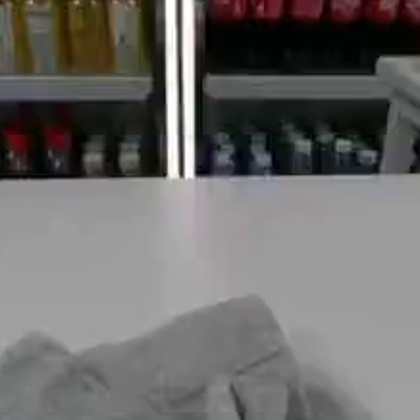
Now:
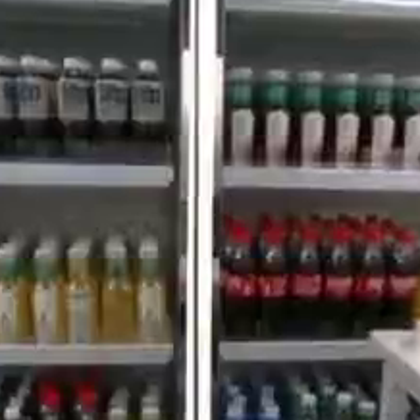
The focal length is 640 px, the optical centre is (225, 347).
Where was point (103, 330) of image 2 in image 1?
[70, 57]
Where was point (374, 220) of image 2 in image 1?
out of view
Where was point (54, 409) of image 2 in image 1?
[23, 154]
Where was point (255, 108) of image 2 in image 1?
out of view
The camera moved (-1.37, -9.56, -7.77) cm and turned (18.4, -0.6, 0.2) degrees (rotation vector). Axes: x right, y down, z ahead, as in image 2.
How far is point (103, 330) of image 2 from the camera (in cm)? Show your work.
Match in image 1: (70, 57)
Lens distortion: small
Without the rotation = (70, 57) rotated by (-18.4, 0.6, -0.2) degrees = (89, 281)
Shift in y = 281 − 330 = -49 px
Pixels from centre = 281 − 347 = -66 px
Depth = (focal length × move down − pixels from centre × move ahead) ÷ shift = (640 × (-9.56) − (-66) × (-7.77)) ÷ (-49) = (-6118.4 − 512.82) ÷ (-49) = -6631.22 ÷ (-49) = 135.3 cm
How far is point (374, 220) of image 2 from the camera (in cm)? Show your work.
Match in image 1: out of view, so can't triangulate
Depth ≈ 157.0 cm
